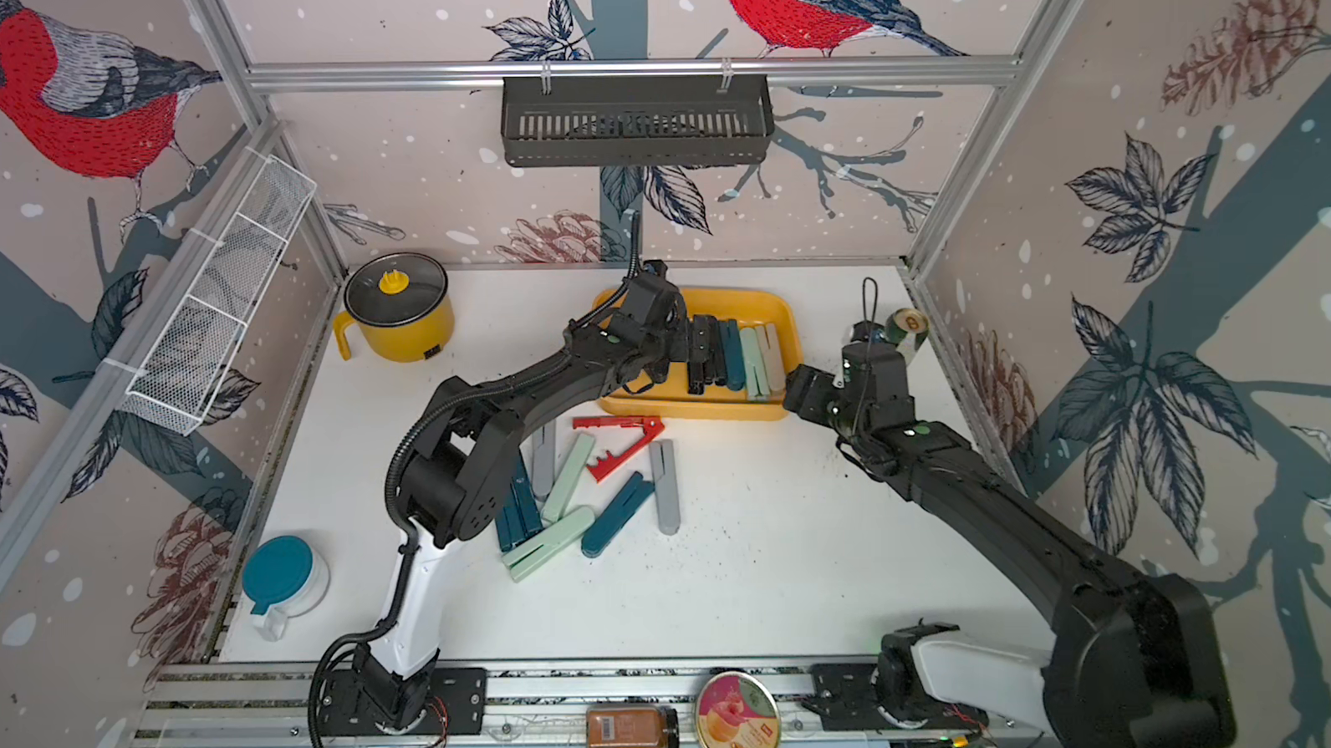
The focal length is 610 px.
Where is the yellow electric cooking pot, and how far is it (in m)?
(403, 312), 1.100 m
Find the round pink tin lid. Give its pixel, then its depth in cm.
(737, 714), 70.6 cm
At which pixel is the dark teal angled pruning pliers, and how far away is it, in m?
(634, 496), 0.903 m
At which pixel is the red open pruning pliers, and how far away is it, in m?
(604, 467), 0.940 m
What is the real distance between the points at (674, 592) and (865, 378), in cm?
40.0
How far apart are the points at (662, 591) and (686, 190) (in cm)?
70.4
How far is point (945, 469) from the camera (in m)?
0.572
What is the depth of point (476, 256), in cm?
126.7
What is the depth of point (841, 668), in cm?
76.7
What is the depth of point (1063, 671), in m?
0.436
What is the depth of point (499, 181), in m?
1.126
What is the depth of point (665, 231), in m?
1.225
